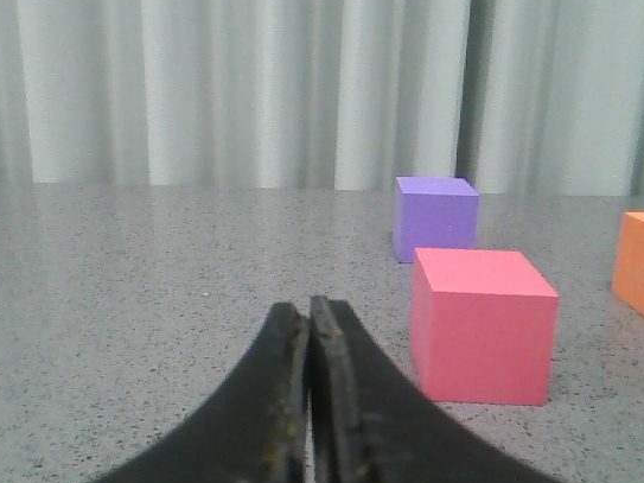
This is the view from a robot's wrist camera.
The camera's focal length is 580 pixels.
### Tell me how far into the scene the spot at x=58, y=472 sits, measured from the camera. I need it in millimeters. Number only.
247

### How much distance separates the camera from the spot at x=78, y=100? I need it in millimeters. Number only.
701

### Next: depth of the spot at x=504, y=147 minus depth of the spot at x=457, y=368. I need it in millimeters. Number only.
414

### what's the real distance the spot at x=78, y=100 to the spot at x=523, y=265
I need it in millimeters. Number only.
589

### Distance of the spot at x=541, y=27 relative to the spot at x=504, y=147? I need it in millimeters. Number only.
144

### Of the spot at x=541, y=27 and the spot at x=523, y=265, which one is farther from the camera?
spot at x=541, y=27

